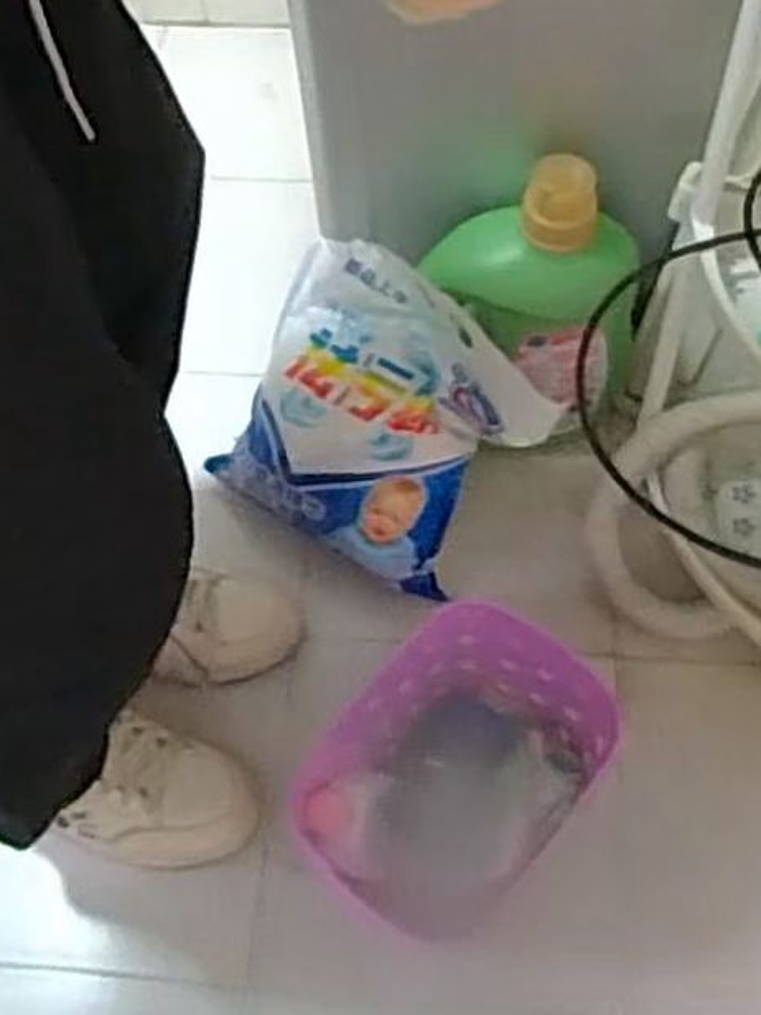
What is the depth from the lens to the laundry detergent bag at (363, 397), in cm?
101.9
